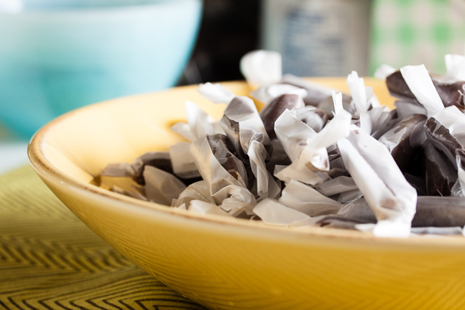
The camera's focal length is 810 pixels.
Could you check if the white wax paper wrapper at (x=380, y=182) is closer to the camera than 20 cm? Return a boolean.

False

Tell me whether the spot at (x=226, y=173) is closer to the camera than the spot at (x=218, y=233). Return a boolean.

False

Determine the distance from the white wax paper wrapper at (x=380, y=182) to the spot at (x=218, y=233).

8.8 cm.

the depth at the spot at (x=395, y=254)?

31.1 cm.

